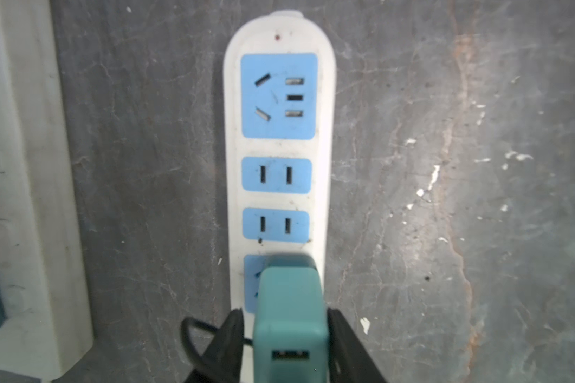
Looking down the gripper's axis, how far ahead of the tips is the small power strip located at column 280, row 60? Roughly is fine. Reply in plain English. 5 cm ahead.
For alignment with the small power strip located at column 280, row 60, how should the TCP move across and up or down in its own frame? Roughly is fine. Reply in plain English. Needs 0 cm left and 9 cm up to point at the small power strip located at column 280, row 60.
